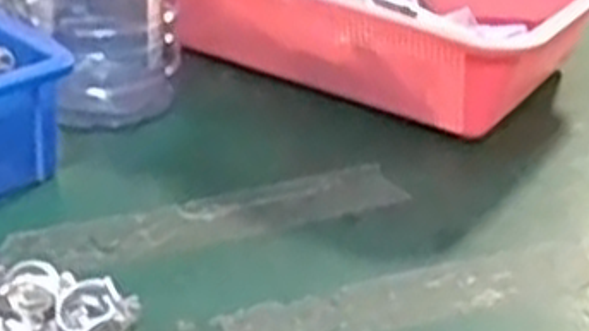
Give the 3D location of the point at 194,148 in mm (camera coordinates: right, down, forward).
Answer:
(-59, -10, 698)

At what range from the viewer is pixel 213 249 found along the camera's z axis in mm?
597

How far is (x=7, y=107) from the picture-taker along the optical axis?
0.608 metres

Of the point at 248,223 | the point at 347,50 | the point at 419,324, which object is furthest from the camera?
the point at 347,50

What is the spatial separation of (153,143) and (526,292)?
0.803 feet

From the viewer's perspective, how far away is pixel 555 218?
64.4 cm

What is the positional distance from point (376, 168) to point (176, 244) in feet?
0.467

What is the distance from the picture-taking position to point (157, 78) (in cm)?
73.0

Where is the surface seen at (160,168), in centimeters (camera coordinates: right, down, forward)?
(-7.7, 0.2, 67.9)

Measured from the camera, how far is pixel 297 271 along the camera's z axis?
586 mm

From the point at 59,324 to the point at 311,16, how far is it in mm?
321

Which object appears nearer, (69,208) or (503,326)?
(503,326)

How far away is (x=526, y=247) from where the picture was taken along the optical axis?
61.5 centimetres

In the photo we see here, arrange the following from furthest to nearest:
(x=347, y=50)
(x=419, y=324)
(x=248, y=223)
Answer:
(x=347, y=50), (x=248, y=223), (x=419, y=324)

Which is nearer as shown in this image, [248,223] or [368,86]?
[248,223]

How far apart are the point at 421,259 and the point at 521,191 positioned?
9.6 cm

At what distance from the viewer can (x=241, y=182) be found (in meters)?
0.669

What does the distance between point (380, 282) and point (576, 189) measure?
155 millimetres

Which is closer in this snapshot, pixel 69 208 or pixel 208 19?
pixel 69 208

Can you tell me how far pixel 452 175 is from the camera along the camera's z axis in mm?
687

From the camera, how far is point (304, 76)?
748mm

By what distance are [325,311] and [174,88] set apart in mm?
238

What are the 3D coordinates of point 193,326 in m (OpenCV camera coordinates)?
(-0.046, 0.074, 0.538)
